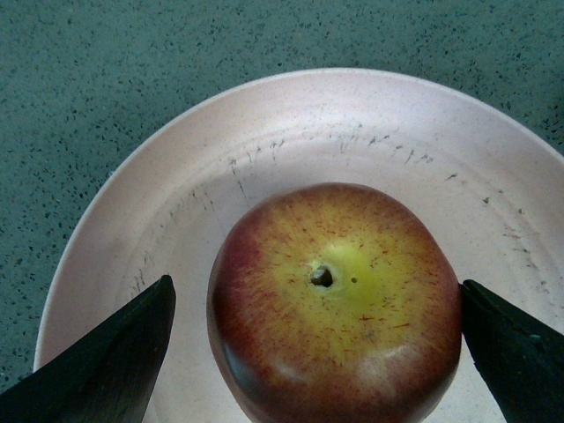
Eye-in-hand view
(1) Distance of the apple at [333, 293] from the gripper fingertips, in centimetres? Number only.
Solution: 2.2
